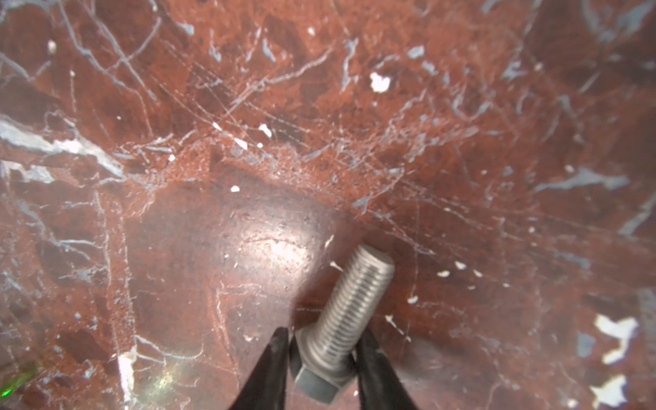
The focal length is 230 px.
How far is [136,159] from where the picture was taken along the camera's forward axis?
0.331 feet

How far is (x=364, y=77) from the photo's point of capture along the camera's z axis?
7.5 cm

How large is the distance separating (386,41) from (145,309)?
15.7cm

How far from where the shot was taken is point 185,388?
128 mm

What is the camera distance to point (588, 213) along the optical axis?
0.069 m

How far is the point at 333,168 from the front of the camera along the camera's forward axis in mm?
83

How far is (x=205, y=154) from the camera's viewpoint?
93 mm

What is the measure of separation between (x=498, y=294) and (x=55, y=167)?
0.200m

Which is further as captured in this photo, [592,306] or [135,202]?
[135,202]

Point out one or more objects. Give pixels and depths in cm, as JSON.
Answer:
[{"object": "silver hex-head screw", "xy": [351, 305], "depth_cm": 7.8}]

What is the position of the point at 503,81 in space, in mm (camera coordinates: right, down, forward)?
(53, -34, 67)

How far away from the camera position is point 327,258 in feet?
0.300

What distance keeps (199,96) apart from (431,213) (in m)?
0.094

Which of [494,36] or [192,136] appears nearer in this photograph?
[494,36]

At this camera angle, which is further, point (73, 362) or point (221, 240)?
point (73, 362)

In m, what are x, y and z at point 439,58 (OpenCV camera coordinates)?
(0.036, -0.041, 0.069)

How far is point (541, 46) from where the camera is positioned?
0.063 meters

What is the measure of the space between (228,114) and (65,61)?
0.257ft
